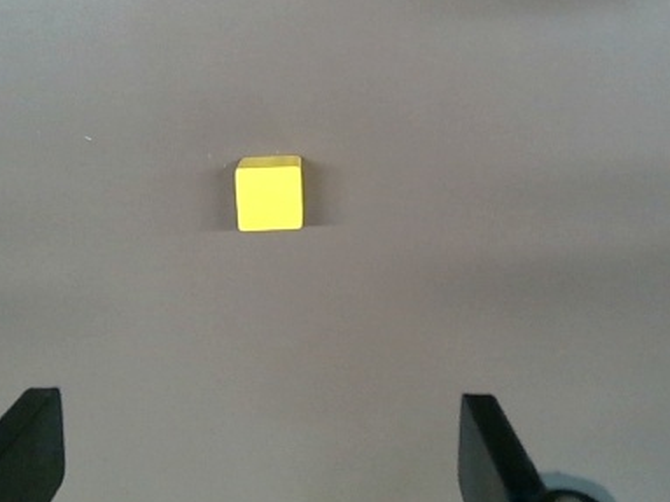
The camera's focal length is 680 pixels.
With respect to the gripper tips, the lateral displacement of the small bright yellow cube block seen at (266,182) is 20 millimetres to the left.
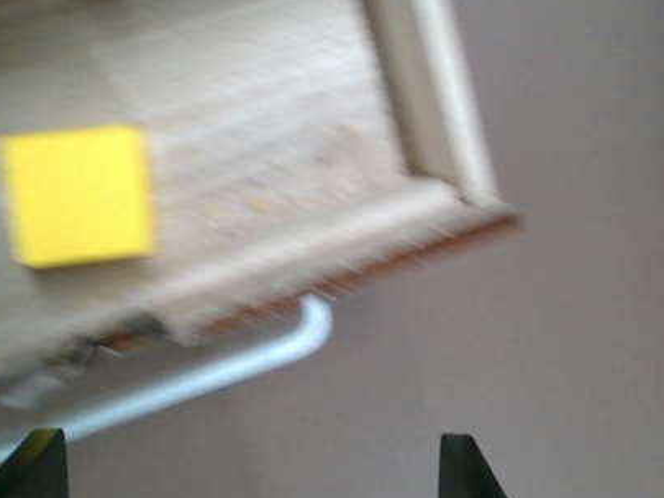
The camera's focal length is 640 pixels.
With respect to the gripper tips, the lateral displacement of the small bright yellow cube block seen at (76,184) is 71 millimetres to the left.
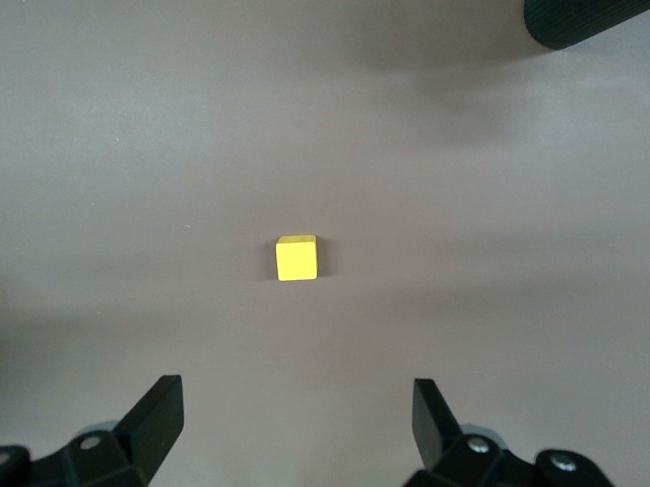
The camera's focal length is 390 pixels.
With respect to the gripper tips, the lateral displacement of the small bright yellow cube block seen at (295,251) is 27 millimetres to the left.
